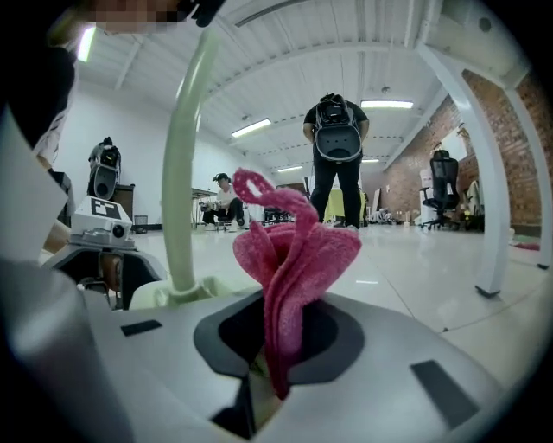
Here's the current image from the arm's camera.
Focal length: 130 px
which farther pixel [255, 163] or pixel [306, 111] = pixel [255, 163]
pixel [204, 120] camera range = 2.73 m
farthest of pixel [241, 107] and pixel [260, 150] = pixel [260, 150]
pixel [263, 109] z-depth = 2.65 m
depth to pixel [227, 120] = 2.93 m
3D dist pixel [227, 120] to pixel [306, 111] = 2.13 m
